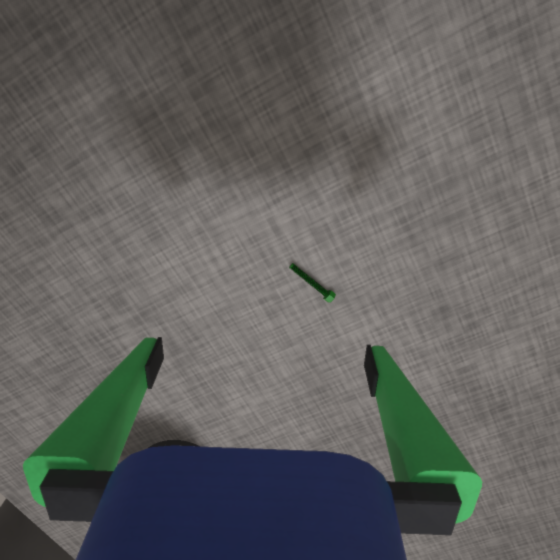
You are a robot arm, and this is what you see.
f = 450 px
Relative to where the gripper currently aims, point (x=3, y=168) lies 14.1 cm to the left and 4.3 cm up.
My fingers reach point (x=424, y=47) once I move 7.0 cm to the right, 9.9 cm up and 9.9 cm forward.
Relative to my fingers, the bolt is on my right.
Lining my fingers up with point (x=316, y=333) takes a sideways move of 2.6 cm to the right.
